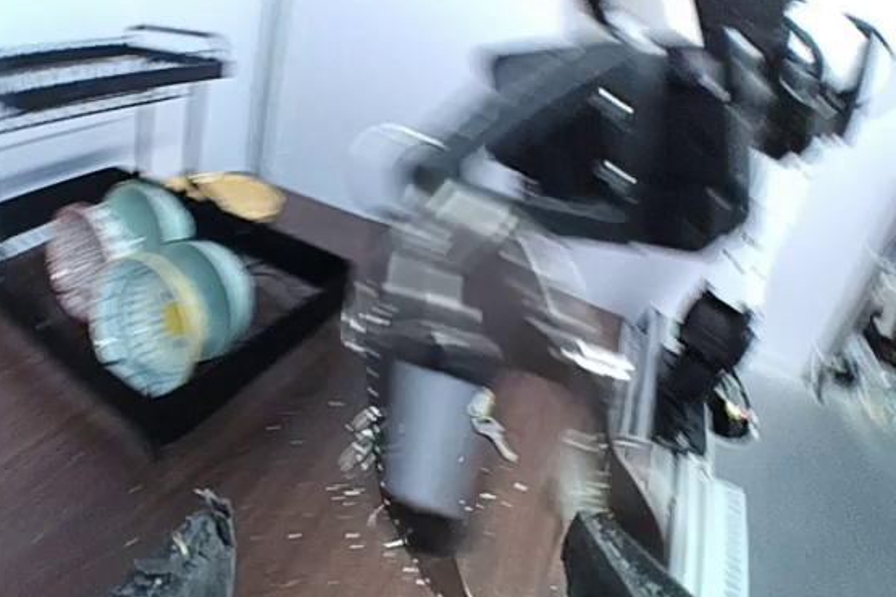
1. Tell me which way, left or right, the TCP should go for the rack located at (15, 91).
left
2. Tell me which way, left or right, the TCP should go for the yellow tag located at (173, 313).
left
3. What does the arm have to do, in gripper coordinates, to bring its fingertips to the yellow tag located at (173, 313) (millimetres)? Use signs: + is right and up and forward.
[-186, -125, 294]
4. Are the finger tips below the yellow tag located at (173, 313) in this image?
yes
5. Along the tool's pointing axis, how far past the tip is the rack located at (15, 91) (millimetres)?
289
